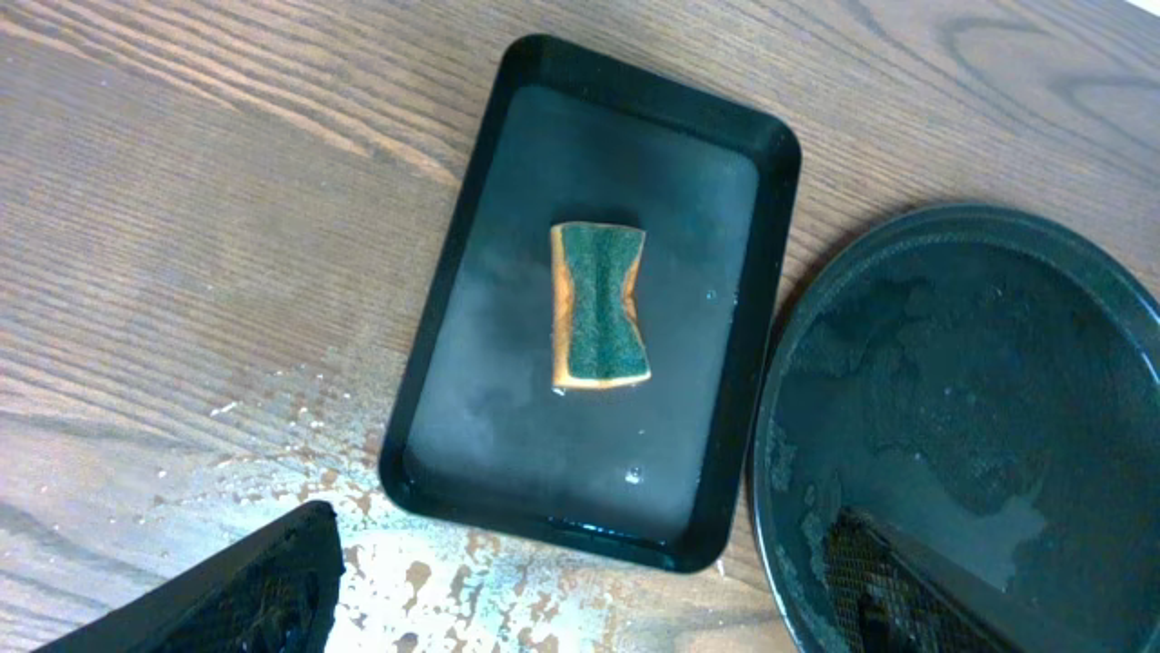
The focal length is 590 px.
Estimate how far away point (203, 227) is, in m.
0.321
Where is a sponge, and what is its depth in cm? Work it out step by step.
Pixel: (599, 345)
Edge pixels: (599, 223), (601, 388)
Apparent size = √((601 - 599)² + (388 - 223)²) = 165 px
Real size ≈ 9.2 cm
Depth = focal length · real size / apparent size = 590 · 9.2 / 165 = 32.9 cm
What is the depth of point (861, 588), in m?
0.084
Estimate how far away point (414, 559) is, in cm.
32.0
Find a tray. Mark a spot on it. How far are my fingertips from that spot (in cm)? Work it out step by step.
Where the fingertips would meet: at (579, 536), depth ≈ 9.5 cm
Tray: at (599, 472), depth ≈ 34.3 cm
Forward = object depth - fingertip depth = 34.3 - 9.5 = 24.8 cm
Right of the fingertips ≈ 0.9 cm
Down from the fingertips ≈ 5.0 cm
Total distance = √(forward² + right² + down²) = √(24.8² + 0.9² + 5.0²) = 25.3 cm
